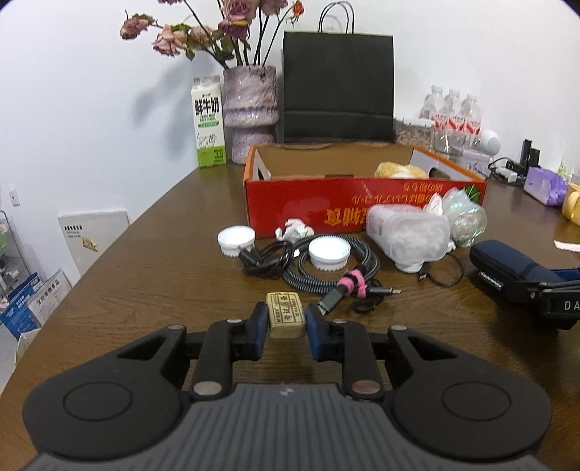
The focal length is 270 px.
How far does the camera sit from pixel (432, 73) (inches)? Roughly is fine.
Somewhere near 22 in.
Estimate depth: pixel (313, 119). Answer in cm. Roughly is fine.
Roughly 57 cm.
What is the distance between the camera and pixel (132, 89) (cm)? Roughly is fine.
About 63 cm from the camera.
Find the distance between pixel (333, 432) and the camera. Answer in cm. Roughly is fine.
Looks like 4 cm.
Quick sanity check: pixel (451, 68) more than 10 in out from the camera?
Yes.
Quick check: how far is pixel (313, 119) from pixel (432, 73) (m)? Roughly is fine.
Somewhere around 0.40 m.
